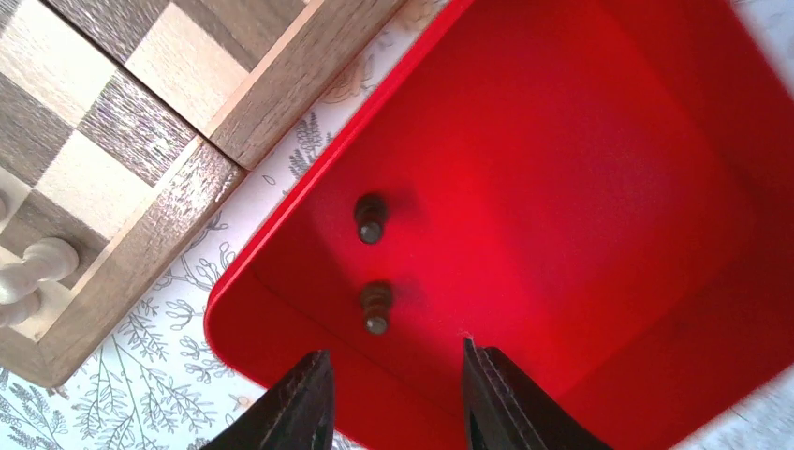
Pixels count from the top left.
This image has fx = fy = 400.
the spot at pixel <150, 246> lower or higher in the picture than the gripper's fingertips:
higher
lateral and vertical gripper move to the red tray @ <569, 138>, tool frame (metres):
right 0.07 and up 0.03
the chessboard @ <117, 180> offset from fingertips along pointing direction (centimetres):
6
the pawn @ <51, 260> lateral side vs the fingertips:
left
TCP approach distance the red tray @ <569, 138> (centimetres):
10
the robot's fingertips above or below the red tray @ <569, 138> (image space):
below
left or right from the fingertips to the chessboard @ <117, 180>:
left
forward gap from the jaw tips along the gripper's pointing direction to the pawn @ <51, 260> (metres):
0.05
